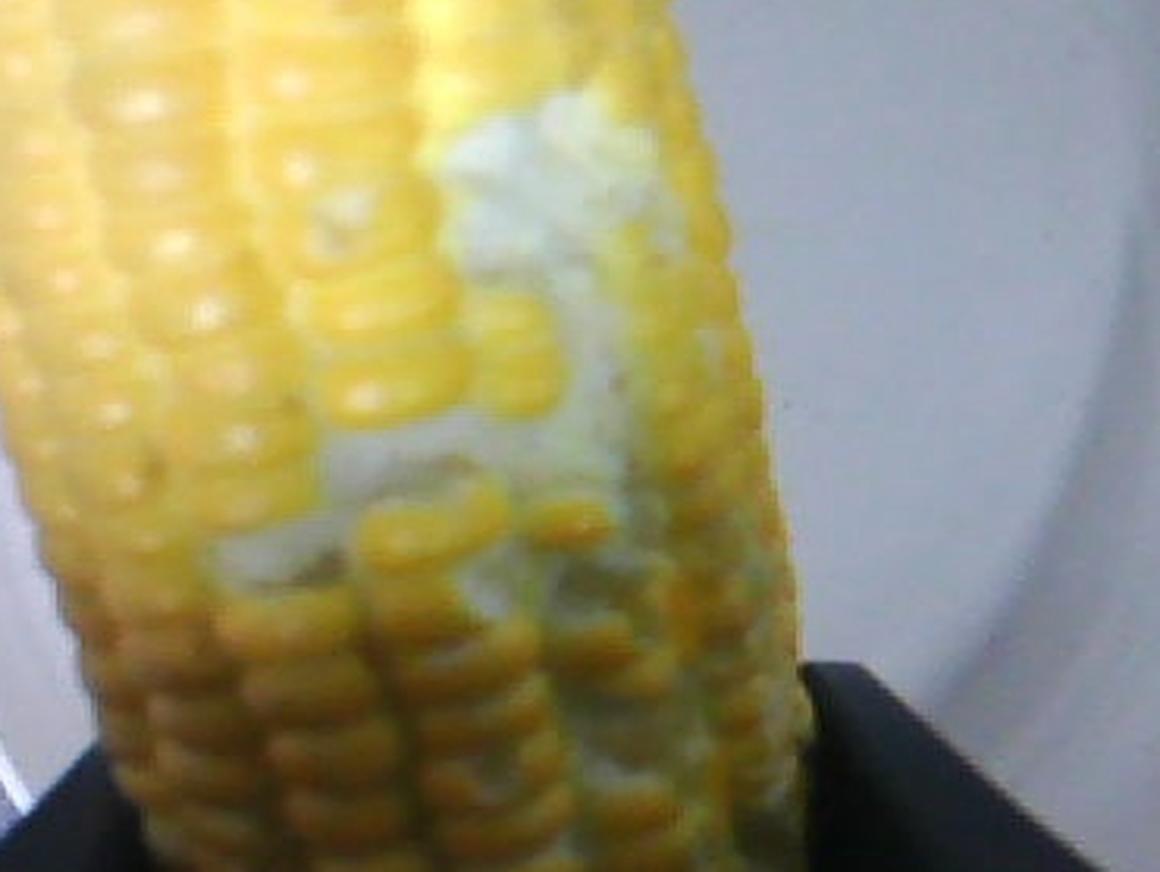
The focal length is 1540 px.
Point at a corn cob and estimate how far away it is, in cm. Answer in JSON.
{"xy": [305, 123], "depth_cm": 7.5}
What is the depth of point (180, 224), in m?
0.08
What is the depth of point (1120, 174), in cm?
19.7
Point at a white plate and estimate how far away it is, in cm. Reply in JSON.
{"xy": [1051, 196], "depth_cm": 20.2}
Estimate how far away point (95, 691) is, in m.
0.09
